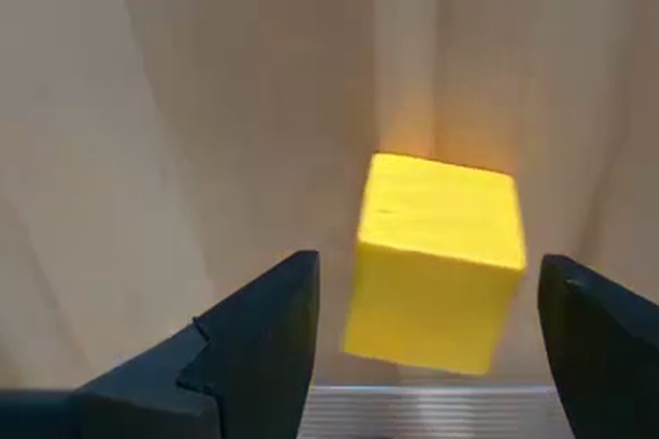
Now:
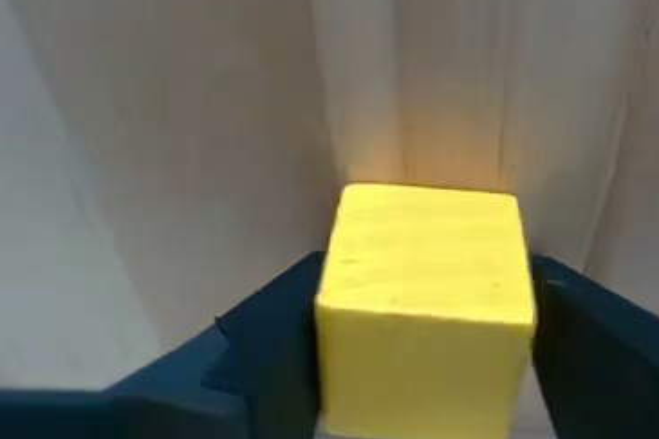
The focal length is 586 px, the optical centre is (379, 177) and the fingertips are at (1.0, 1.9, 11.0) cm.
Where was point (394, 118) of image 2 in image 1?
[430, 100]
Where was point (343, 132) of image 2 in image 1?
[388, 107]
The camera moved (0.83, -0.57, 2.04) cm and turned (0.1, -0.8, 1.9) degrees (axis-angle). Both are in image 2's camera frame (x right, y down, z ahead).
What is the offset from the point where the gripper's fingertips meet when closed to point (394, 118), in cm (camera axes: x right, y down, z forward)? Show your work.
Same point in image 1: (430, 100)
Lens distortion: small
Without the rotation = (430, 100) rotated by (-0.1, 0.8, -1.9) degrees = (436, 99)
Parallax in x = 436 - 394 = 42 px
Pixels from centre = 436 - 379 = 57 px
Depth = (focal length · move right - pixels from centre · move ahead) / parallax = (586 · 0.83 - 57 · 2.04) / 42 = (486.38 - 116.28) / 42 = 370.1 / 42 = 8.8 cm
Right of the camera = (x - centre x) · depth / focal length = (394 - 379) · 8.8 / 586 = 0.2 cm
Down from the camera = (y - centre y) · depth / focal length = (118 - 177) · 8.8 / 586 = -0.9 cm
Offset = (right, down, depth) - fingertips = (0.2, -0.9, 8.8) - (1.0, 1.9, 11.0) = (-0.8, -2.8, -2.2) cm
Between the fingers? no
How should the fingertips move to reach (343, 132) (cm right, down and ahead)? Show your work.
Same point in image 1: (388, 107)
Lens distortion: small
Without the rotation = (388, 107) rotated by (-0.1, 0.8, -1.9) degrees = (394, 108)
Parallax in x = 394 - 343 = 51 px
Pixels from centre = 394 - 379 = 15 px
Depth = (focal length · move right - pixels from centre · move ahead) / parallax = (586 · 0.83 - 15 · 2.04) / 51 = (486.38 - 30.6) / 51 = 455.78 / 51 = 8.9 cm
Right of the camera = (x - centre x) · depth / focal length = (343 - 379) · 8.9 / 586 = -0.5 cm
Down from the camera = (y - centre y) · depth / focal length = (132 - 177) · 8.9 / 586 = -0.7 cm
Offset = (right, down, depth) - fingertips = (-0.5, -0.7, 8.9) - (1.0, 1.9, 11.0) = (-1.5, -2.6, -2.1) cm
Between the fingers? no
